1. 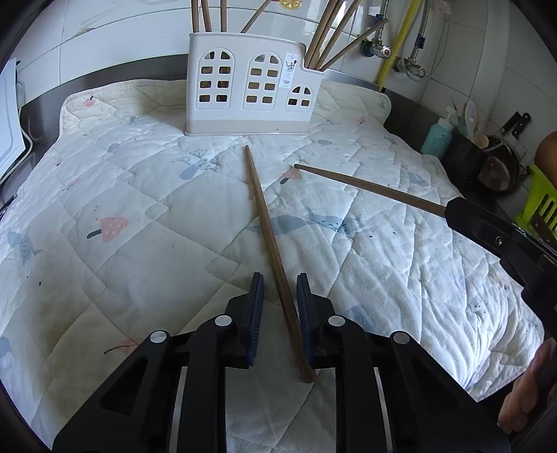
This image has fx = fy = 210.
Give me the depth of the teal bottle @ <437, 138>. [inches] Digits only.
16.0
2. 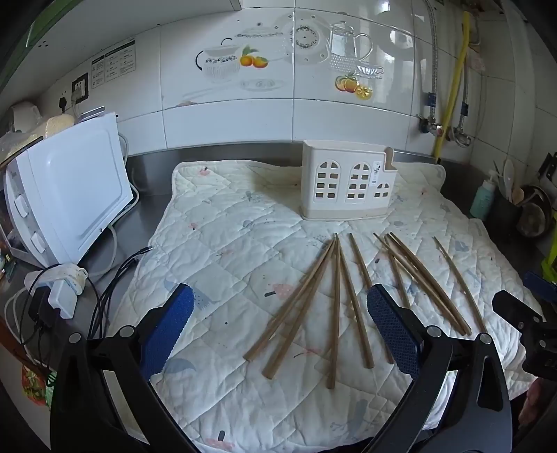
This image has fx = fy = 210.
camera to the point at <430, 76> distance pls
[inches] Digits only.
15.2
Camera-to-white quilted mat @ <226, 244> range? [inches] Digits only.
13.7
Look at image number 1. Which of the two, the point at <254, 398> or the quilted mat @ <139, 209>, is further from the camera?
quilted mat @ <139, 209>
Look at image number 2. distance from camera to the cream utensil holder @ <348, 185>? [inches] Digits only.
14.8
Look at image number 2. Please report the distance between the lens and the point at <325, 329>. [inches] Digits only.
8.8
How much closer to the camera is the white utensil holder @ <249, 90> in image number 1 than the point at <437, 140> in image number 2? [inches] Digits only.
10.0
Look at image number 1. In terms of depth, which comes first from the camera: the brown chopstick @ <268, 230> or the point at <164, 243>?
point at <164, 243>
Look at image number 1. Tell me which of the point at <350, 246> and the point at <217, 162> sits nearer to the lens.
point at <350, 246>
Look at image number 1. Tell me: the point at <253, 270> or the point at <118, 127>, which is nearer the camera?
point at <253, 270>
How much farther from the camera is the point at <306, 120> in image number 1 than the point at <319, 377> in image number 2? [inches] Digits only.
5.1
